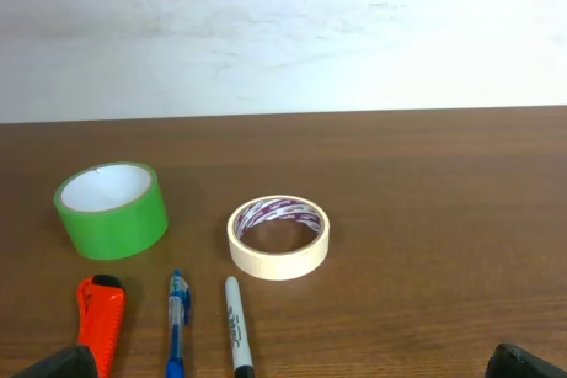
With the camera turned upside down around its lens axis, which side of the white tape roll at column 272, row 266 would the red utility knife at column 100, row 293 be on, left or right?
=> Right
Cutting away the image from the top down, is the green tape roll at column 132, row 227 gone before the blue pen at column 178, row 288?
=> Yes
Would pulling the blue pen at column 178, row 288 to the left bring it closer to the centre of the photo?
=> No
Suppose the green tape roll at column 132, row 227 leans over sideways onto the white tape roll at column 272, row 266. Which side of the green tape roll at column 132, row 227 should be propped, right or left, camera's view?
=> Right
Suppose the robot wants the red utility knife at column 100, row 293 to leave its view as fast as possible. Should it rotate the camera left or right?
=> Right
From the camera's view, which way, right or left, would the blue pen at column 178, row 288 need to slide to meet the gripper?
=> Right
